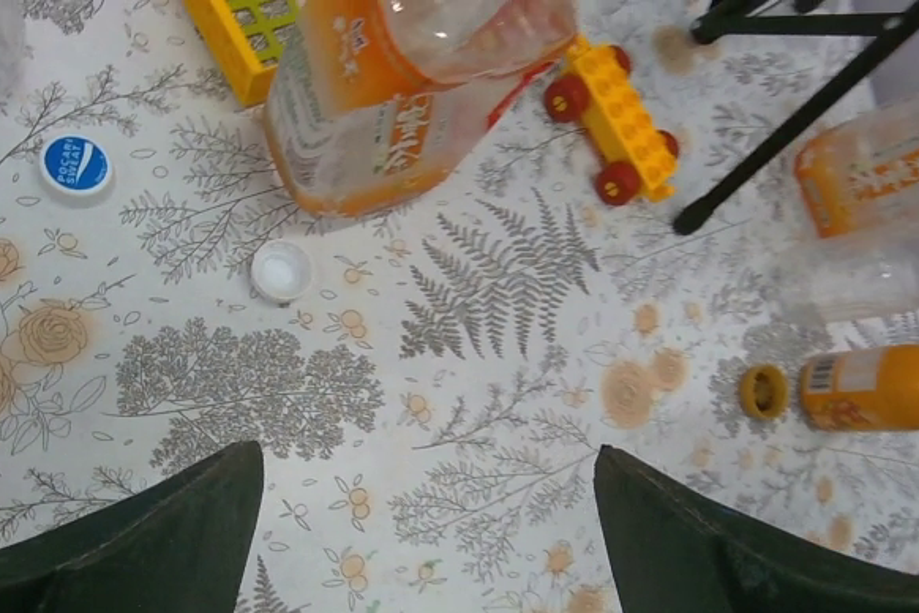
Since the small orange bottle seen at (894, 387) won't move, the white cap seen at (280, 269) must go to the right in the image to meet it.
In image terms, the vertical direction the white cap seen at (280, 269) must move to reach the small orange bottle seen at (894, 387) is down.
